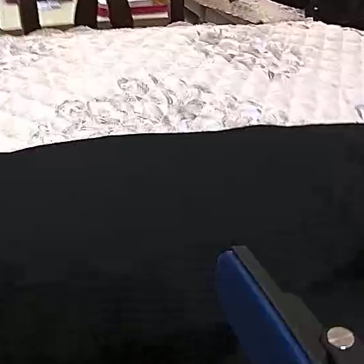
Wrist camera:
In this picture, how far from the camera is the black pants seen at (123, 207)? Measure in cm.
Approx. 26.8 centimeters
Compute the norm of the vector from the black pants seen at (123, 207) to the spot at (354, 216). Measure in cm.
Approx. 17.5 centimeters
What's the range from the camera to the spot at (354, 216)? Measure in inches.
Approx. 11.5 inches
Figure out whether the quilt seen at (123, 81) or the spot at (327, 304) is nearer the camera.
The spot at (327, 304)
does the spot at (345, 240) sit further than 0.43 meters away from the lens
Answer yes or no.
No
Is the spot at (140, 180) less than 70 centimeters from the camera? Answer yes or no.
Yes
